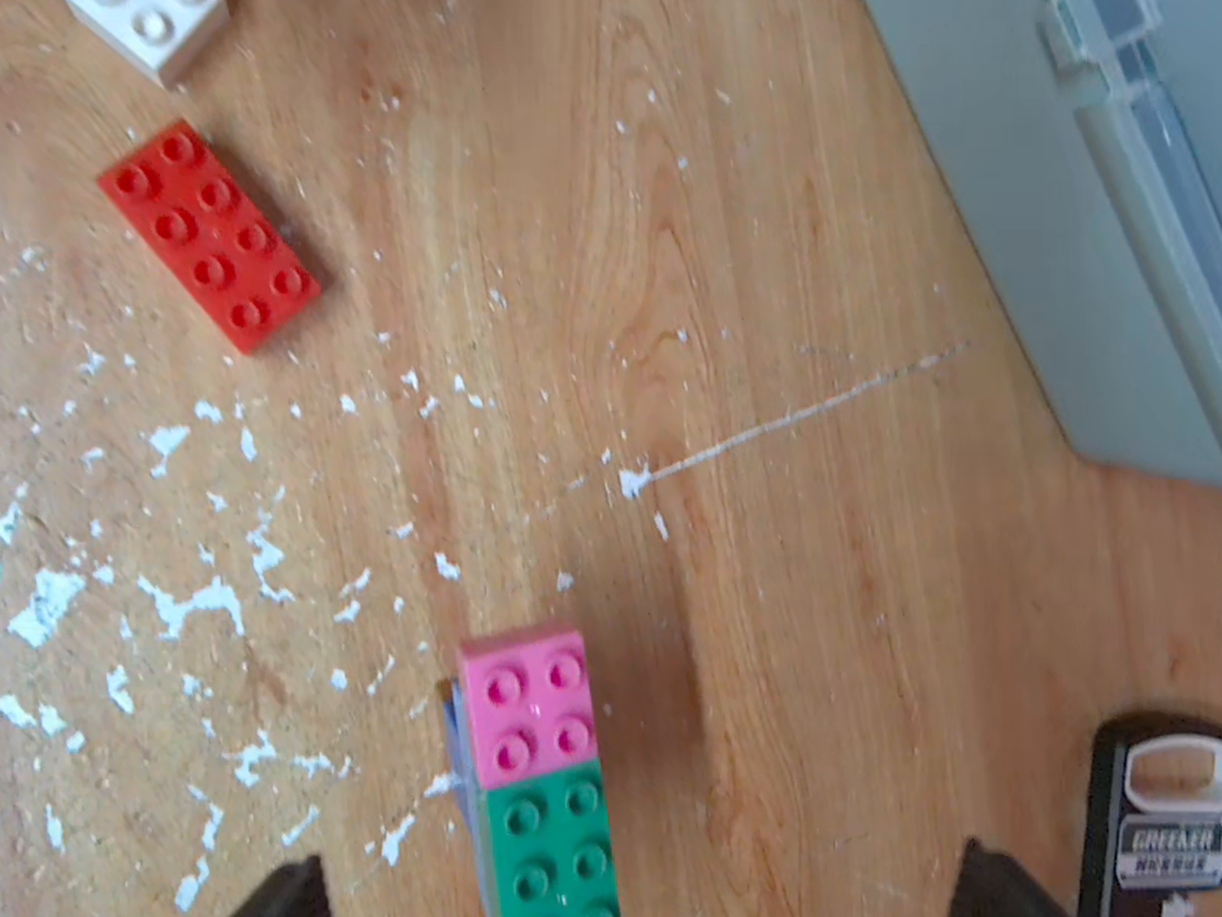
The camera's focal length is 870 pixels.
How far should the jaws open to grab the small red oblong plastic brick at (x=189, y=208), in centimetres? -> 3.2 centimetres
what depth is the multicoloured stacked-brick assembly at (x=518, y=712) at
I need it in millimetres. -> 225 millimetres
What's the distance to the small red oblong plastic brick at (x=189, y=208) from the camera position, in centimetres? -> 27.2 centimetres
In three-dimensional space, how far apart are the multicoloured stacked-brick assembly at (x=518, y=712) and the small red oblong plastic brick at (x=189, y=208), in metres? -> 0.176 metres
